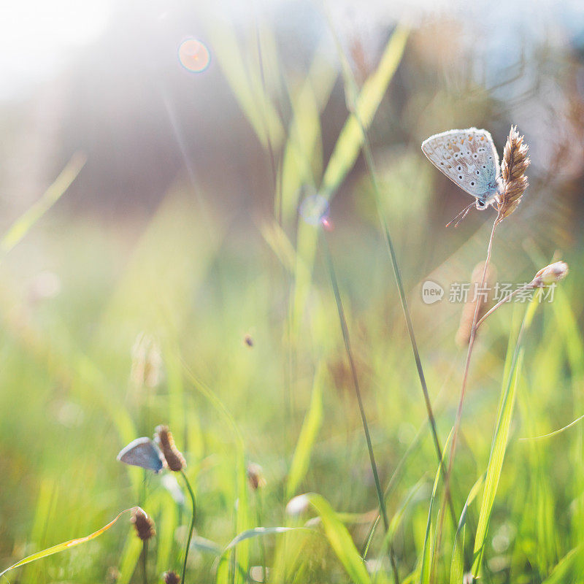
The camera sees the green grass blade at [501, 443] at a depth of fourteen centimetres.
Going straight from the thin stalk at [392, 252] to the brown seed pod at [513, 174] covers three centimetres.
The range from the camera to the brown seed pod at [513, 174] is thirteen centimetres.
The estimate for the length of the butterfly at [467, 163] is two centimetres.
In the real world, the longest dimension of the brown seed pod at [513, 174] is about two centimetres.
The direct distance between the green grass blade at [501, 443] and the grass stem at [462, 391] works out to two centimetres.
